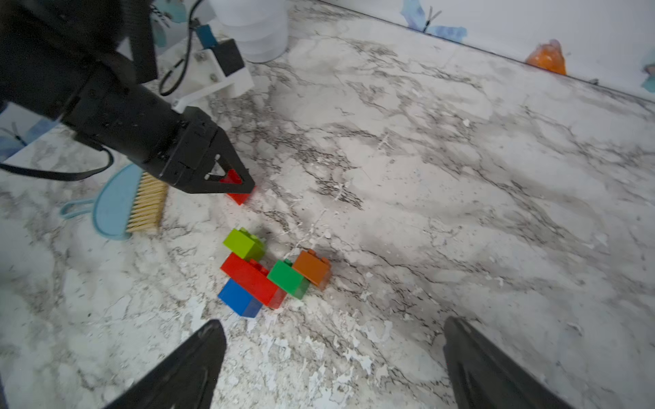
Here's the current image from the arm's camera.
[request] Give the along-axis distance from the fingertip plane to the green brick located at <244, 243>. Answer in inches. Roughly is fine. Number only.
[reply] 5
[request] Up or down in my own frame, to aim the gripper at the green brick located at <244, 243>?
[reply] down
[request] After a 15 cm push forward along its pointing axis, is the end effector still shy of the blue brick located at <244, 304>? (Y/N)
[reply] N
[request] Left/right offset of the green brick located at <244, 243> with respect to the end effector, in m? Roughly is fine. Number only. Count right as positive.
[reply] -0.09
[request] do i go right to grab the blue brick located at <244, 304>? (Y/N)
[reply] N
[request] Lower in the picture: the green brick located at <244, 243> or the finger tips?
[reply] the finger tips
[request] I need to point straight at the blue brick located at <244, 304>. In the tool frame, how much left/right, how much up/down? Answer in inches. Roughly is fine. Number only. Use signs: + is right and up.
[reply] [-3, -3]
